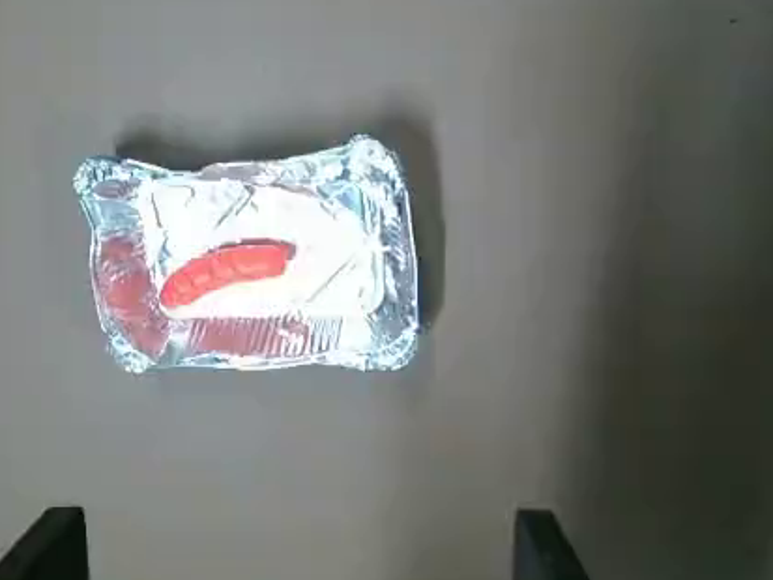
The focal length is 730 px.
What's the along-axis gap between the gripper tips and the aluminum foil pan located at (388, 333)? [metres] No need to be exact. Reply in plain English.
Only counting the approach direction, the aluminum foil pan is forward of the fingertip plane by 0.35 m.
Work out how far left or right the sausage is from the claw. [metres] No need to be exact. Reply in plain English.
The left/right gap between the gripper fingers and the sausage measures 0.08 m to the left.
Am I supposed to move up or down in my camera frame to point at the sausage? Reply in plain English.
Judging by the wrist camera, the tool tip reaches alignment with the sausage by moving up.
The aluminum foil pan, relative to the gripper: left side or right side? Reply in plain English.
For alignment with the aluminum foil pan, the direction of travel is right.
